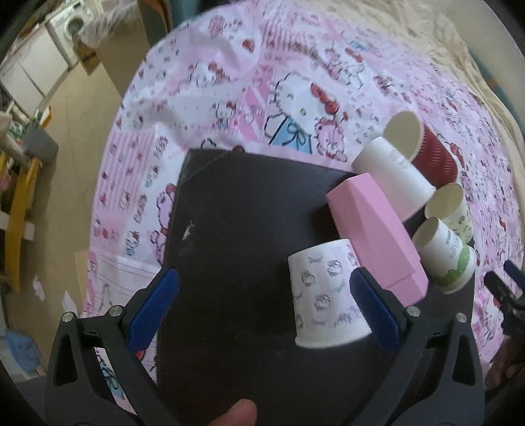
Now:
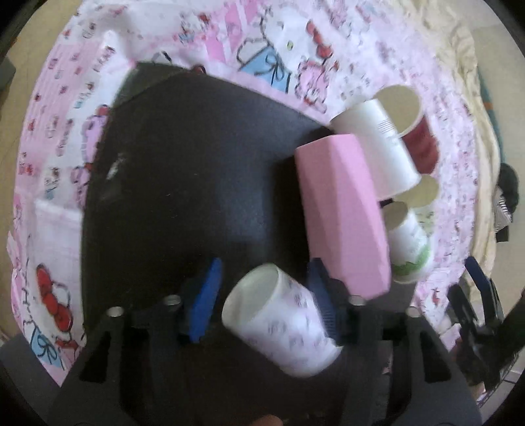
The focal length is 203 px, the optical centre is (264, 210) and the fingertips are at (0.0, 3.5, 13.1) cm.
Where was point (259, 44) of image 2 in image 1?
[279, 117]
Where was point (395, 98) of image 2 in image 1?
[399, 126]
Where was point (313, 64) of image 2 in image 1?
[326, 122]
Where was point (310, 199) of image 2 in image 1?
[345, 233]
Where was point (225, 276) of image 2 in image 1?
[289, 305]
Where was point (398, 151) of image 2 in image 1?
[409, 173]
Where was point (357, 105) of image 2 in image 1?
[367, 145]
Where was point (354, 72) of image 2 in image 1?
[362, 115]
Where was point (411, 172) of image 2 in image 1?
[426, 188]
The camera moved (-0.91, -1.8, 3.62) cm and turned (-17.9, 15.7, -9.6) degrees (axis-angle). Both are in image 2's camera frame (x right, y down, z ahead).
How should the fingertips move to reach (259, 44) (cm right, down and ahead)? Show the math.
In image 1: (279, 117)
Lens distortion: too large to triangulate
Depth by eye ≈ 13.7 cm
Right of the camera ≈ -0.4 cm
Down from the camera ≈ -15.0 cm
Offset = (right, down, depth) - fingertips = (-0.4, -15.0, 13.7) - (0.0, 3.5, 13.1) = (-0.4, -18.5, 0.6) cm
Would the fingertips close on that exact spot? no
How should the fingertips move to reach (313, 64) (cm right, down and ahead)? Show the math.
In image 1: (326, 122)
Lens distortion: noticeable, but triangulation still works here
With the camera's turn undone = (326, 122) rotated by (17.9, -15.7, 9.6) degrees = (296, 50)
Disparity in x = 296 - 313 = -17 px
Pixels from centre = 296 - 264 = 32 px
Depth = (focal length × move right - pixels from centre × move ahead) / disparity = (203 × (-0.91) - 32 × 3.62) / (-17) = (-184.73 - 115.84) / (-17) = -300.57 / (-17) = 17.7 cm
Right of the camera ≈ 5.5 cm
Down from the camera ≈ -16.3 cm
Offset = (right, down, depth) - fingertips = (5.5, -16.3, 17.7) - (0.0, 3.5, 13.1) = (5.5, -19.8, 4.6) cm
Would the fingertips close on that exact spot? no
